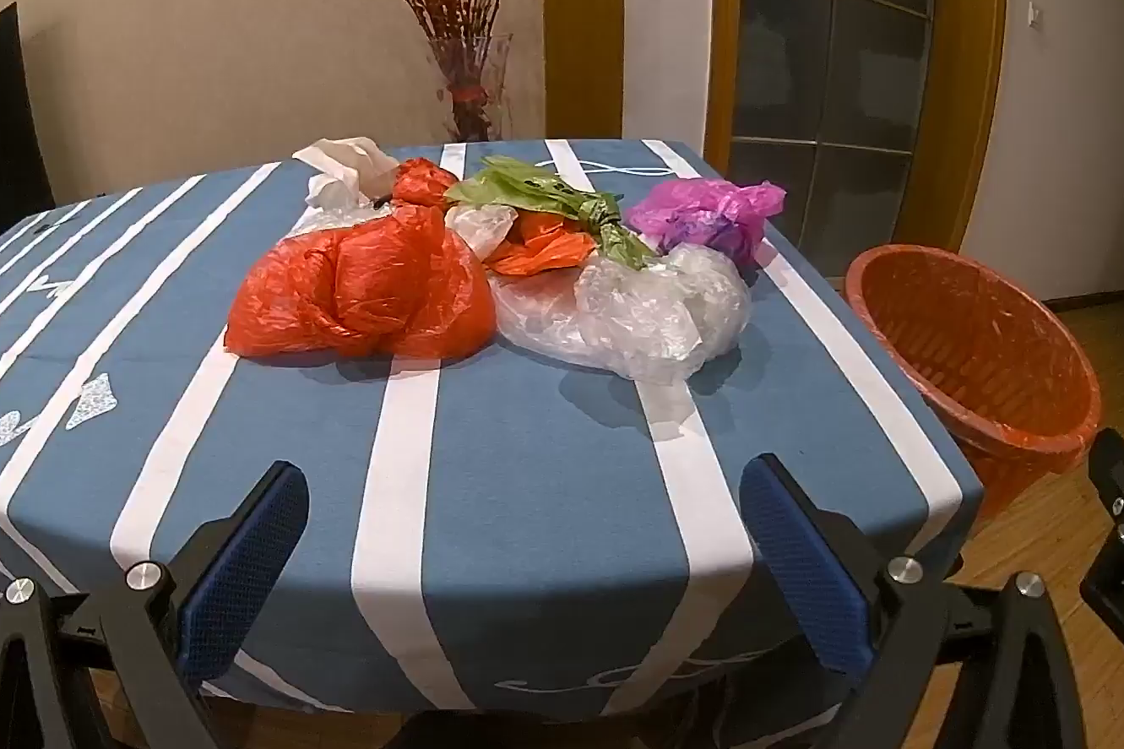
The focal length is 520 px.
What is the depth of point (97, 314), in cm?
33.8
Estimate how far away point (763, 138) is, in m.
1.394
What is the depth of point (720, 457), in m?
0.226
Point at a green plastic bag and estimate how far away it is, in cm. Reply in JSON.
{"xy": [511, 182], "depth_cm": 36.7}
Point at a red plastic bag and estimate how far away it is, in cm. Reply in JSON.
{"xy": [399, 285], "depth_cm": 27.2}
